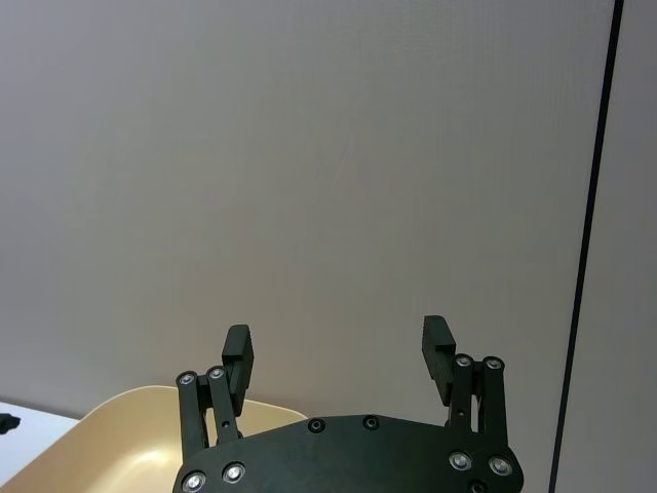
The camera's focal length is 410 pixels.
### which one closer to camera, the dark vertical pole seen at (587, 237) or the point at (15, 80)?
dark vertical pole seen at (587, 237)

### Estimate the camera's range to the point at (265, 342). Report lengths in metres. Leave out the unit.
0.389

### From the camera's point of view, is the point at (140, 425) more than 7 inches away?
Yes

